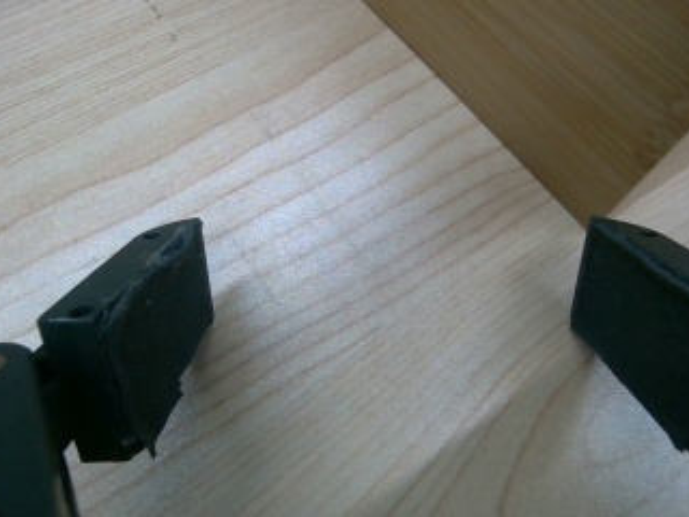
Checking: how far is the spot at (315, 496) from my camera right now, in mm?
about 86 mm
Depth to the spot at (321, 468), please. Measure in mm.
about 88 mm
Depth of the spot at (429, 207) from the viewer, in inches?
about 4.4 in
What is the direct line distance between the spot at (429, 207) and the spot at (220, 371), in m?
about 0.059 m
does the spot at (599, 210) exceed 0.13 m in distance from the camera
nope
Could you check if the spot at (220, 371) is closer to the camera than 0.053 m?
nope
